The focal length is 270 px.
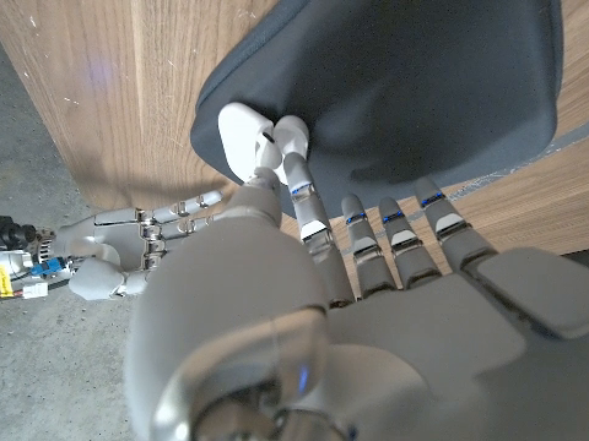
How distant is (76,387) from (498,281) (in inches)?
33.73

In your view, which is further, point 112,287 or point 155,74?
point 112,287

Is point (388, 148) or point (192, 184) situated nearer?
point (388, 148)

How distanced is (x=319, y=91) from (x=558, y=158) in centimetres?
26.7

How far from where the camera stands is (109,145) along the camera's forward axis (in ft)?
1.257

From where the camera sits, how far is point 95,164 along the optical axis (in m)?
0.436

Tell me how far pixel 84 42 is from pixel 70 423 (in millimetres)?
719

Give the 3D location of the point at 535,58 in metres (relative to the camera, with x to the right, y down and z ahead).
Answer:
(0.109, -0.068, 0.114)

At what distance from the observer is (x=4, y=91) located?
784mm

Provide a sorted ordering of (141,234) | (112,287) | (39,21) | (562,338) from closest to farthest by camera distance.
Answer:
1. (562,338)
2. (39,21)
3. (112,287)
4. (141,234)

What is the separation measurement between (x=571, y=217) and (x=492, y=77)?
33.3cm

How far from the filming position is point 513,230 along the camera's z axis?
0.371 m

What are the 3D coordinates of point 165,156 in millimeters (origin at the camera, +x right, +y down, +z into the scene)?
(-165, -76, 379)

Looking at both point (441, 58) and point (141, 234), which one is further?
point (141, 234)

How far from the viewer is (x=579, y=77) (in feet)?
0.597

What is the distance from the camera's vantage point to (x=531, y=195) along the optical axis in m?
0.299

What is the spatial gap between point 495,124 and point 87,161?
1.630ft

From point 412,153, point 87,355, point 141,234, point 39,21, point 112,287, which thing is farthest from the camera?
point 87,355

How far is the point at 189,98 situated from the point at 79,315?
0.655m

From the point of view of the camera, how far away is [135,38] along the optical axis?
24.0 cm

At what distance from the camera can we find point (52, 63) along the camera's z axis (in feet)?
0.928

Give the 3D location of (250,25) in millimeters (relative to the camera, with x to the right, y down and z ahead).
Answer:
(-30, -129, 204)

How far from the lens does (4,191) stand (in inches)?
28.29
